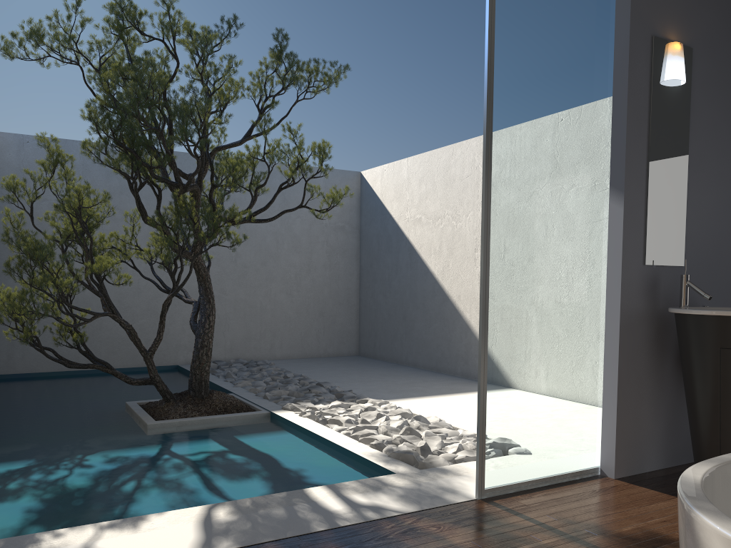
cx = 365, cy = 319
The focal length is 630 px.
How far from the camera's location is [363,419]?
4.88 meters

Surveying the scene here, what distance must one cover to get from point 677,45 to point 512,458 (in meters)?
2.49

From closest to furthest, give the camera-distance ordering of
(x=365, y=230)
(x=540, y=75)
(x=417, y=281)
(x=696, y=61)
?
(x=540, y=75), (x=696, y=61), (x=417, y=281), (x=365, y=230)

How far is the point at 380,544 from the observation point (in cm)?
263

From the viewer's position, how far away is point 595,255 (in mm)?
3556

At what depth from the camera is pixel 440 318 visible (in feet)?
25.5

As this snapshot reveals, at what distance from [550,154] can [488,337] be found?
104 centimetres

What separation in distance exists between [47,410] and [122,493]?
8.50ft

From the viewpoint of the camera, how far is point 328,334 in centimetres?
930

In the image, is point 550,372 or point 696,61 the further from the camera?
point 696,61

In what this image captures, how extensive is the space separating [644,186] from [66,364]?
430 cm

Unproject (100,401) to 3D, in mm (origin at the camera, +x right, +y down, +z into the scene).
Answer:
(-2507, 772, 5969)

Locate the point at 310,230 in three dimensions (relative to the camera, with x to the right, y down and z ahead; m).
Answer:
(-0.78, -1.28, 9.07)

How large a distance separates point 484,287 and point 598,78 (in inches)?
55.2

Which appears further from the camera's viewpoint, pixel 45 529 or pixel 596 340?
pixel 596 340

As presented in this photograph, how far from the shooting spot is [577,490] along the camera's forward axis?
3360 mm

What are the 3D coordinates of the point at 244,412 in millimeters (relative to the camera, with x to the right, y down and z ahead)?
(-1021, 785, 5327)

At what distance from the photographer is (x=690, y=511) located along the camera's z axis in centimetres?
109

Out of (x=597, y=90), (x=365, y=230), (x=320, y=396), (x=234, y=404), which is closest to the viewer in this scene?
(x=597, y=90)

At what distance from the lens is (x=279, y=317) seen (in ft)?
29.2

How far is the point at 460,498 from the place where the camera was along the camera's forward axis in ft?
10.6

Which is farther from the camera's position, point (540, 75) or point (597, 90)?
point (597, 90)

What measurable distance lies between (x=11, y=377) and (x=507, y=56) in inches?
262
